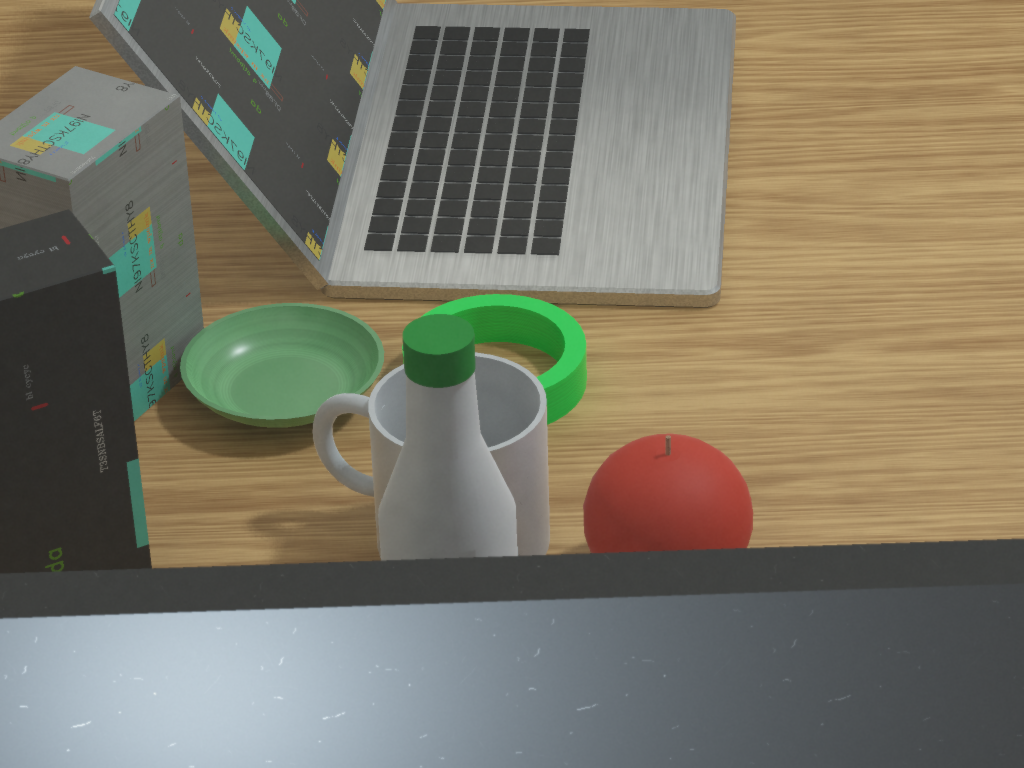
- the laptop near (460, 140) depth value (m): 1.83
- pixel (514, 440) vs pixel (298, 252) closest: pixel (514, 440)
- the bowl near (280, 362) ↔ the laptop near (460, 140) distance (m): 0.24
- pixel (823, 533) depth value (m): 1.53
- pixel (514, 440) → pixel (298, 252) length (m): 0.29
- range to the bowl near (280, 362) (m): 1.66
